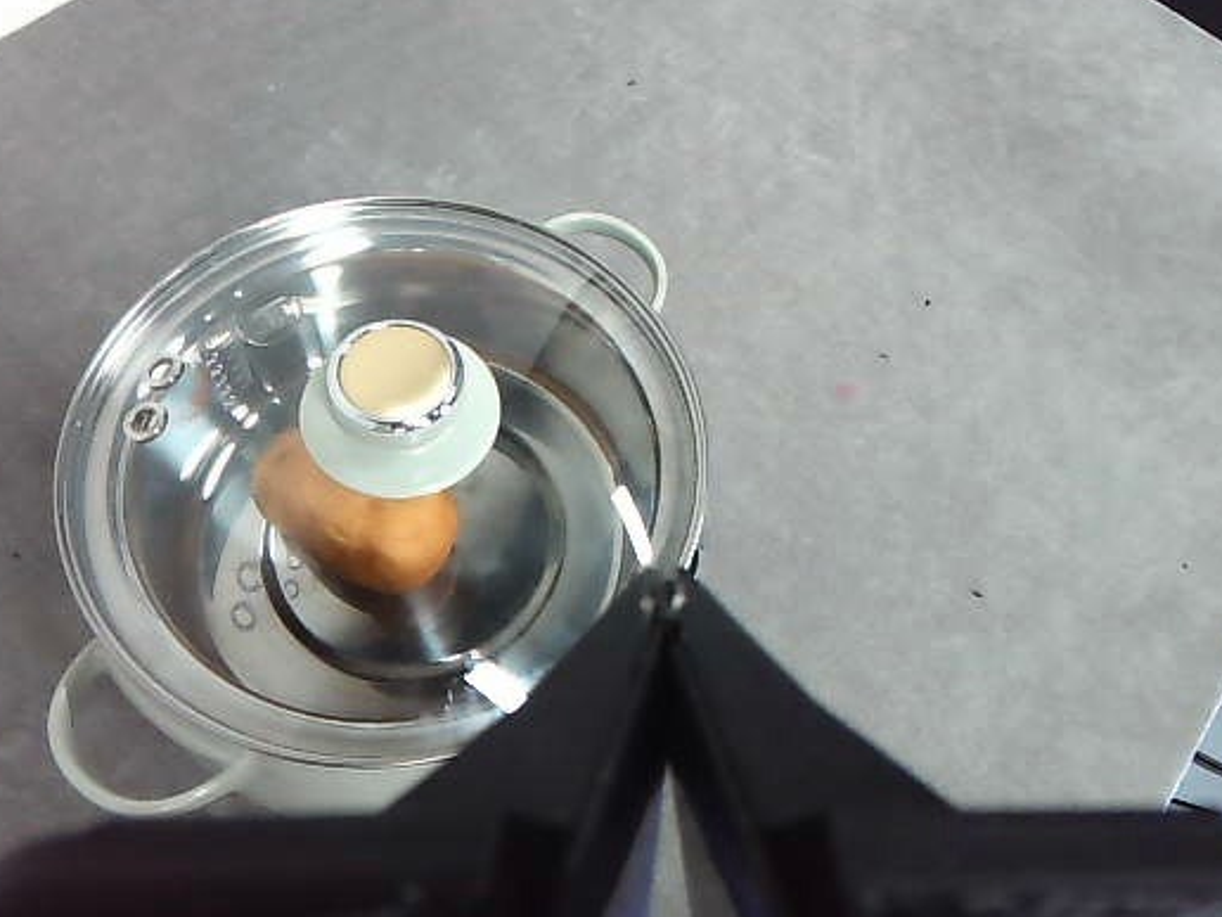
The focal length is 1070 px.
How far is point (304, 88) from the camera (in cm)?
68.0
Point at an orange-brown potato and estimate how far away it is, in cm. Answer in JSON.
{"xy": [387, 546], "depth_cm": 44.0}
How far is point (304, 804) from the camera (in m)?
0.412
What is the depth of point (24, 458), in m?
0.542
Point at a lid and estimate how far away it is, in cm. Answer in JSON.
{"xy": [380, 446], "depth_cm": 37.2}
